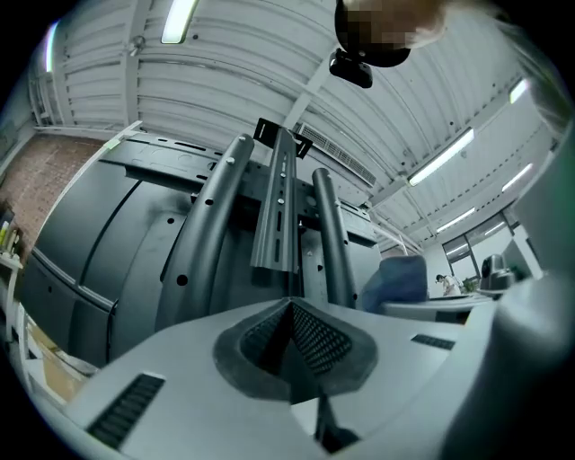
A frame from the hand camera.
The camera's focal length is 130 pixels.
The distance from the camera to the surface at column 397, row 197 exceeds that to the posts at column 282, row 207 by 1868 mm.
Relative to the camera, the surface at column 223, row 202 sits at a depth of 159 mm.
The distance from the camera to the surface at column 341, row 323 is 62 mm.
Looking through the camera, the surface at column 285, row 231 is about 234 mm away.
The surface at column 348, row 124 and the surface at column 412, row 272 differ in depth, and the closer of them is the surface at column 412, row 272.
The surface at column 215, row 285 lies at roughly 185 mm from the camera.
